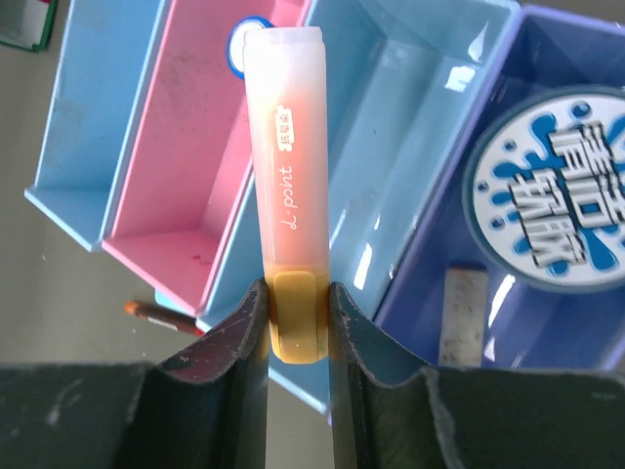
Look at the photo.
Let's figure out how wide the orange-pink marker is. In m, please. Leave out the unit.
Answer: 0.022
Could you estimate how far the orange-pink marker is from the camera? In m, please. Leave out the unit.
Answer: 0.103
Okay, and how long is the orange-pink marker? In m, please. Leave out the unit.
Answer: 0.109
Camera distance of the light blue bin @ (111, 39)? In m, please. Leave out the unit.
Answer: 0.236
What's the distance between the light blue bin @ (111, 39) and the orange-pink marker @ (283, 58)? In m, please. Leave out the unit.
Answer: 0.193
